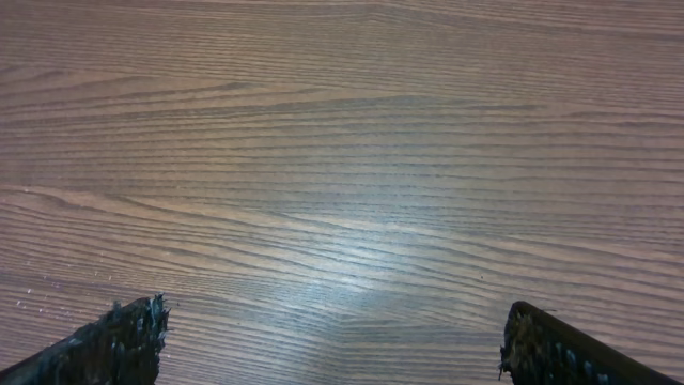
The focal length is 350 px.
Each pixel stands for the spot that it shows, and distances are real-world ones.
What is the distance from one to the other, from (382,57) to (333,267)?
7.84 inches

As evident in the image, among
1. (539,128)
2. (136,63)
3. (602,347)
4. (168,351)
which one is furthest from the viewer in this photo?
(136,63)

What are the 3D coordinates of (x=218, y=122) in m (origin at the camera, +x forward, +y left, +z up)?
(0.313, 0.109, 0.062)

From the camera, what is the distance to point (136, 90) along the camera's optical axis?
0.33 metres

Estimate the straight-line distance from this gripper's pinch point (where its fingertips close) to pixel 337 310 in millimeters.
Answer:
173

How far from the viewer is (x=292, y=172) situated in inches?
11.60

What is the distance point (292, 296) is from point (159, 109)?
0.693 feet

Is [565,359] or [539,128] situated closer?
[565,359]

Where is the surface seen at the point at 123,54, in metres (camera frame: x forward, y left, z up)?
(0.342, 0.214, 0.136)

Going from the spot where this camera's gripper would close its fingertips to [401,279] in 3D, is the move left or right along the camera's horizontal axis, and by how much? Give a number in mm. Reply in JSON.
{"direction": "right", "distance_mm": 48}

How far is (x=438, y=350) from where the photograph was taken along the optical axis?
0.813 ft

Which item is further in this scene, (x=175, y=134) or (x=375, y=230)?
(x=175, y=134)

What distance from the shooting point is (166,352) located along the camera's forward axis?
0.838 feet

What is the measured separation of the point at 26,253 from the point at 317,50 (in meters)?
0.31

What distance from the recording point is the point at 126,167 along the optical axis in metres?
0.30

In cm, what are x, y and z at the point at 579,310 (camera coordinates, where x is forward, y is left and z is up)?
(25.1, -17.7, -8.8)

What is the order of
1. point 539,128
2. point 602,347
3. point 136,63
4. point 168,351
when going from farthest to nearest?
point 136,63 → point 539,128 → point 168,351 → point 602,347

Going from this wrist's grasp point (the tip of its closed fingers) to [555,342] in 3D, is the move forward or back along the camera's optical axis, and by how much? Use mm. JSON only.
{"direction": "back", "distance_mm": 20}

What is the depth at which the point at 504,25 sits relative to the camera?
13.04 inches

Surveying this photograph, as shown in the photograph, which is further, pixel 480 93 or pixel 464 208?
pixel 480 93

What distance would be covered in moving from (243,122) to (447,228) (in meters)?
0.20

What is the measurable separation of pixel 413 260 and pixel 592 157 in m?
0.17

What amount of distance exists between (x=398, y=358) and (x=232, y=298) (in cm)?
13.1

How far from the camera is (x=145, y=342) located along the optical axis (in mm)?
86

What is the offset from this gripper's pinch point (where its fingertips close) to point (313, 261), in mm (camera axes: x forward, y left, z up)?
(176, 19, -20)

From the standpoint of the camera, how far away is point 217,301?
265 mm

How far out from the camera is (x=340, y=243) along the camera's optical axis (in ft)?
0.90
